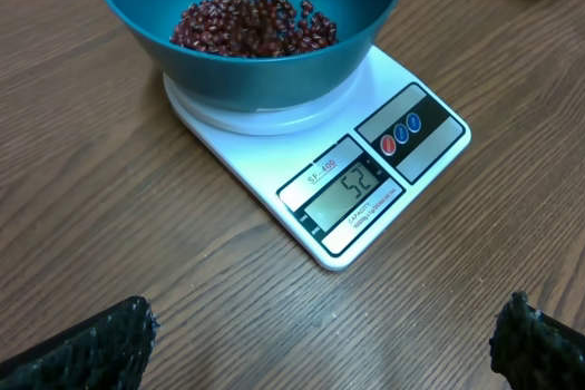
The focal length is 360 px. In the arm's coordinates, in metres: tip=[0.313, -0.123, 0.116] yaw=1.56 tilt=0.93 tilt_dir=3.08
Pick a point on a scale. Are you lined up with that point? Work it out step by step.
Scale: at (270, 156)
Where the gripper would land if lowered straight down: (313, 349)
Offset right in the image ≈ -0.032 m
Offset up in the image ≈ 0.113 m
Image right, in the arm's axes = (cos(yaw), sin(yaw)) = (cos(1.56), sin(1.56)) = (0.011, 1.000)
Image up, in the arm's axes = (-sin(yaw), cos(yaw)) = (-1.000, 0.011)
Move = offset right × image right + offset up × image up = -0.032 × (0.011, 1.000) + 0.113 × (-1.000, 0.011) = (-0.113, -0.031) m
Target = tip + move = (0.313, -0.123) + (-0.113, -0.031) = (0.200, -0.154) m
Distance to move = √((-0.113)² + (-0.031)²) = 0.117 m
Lined up (within 0.02 m)? 0.117 ≥ 0.02, so no
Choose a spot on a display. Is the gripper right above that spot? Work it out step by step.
Display: at (356, 189)
Where the gripper would land if lowered straight down: (313, 349)
Offset right in the image ≈ 0.024 m
Offset up in the image ≈ 0.094 m
Image right, in the arm's axes = (cos(yaw), sin(yaw)) = (cos(1.56), sin(1.56)) = (0.011, 1.000)
Image up, in the arm's axes = (-sin(yaw), cos(yaw)) = (-1.000, 0.011)
Move = offset right × image right + offset up × image up = 0.024 × (0.011, 1.000) + 0.094 × (-1.000, 0.011) = (-0.094, 0.025) m
Target = tip + move = (0.313, -0.123) + (-0.094, 0.025) = (0.219, -0.098) m
Distance to move = √((-0.094)² + 0.025²) = 0.097 m
Lined up (within 0.02 m)? 0.097 ≥ 0.02, so no
